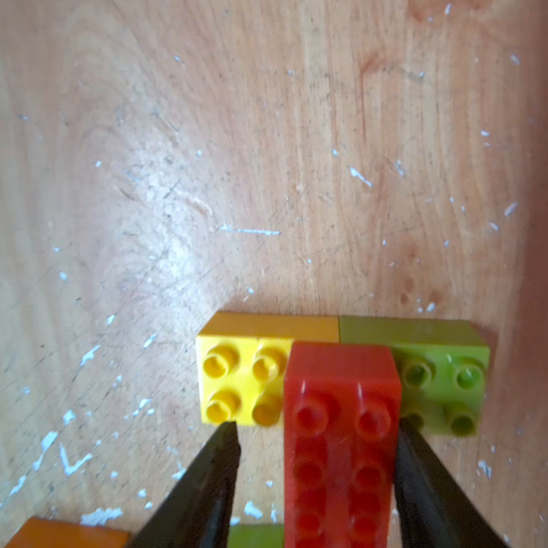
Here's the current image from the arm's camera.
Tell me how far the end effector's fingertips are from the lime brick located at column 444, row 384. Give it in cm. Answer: Close to 4.5 cm.
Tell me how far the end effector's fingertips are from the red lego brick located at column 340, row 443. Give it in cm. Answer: Close to 0.9 cm.
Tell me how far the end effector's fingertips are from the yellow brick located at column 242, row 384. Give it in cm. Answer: Close to 3.1 cm.
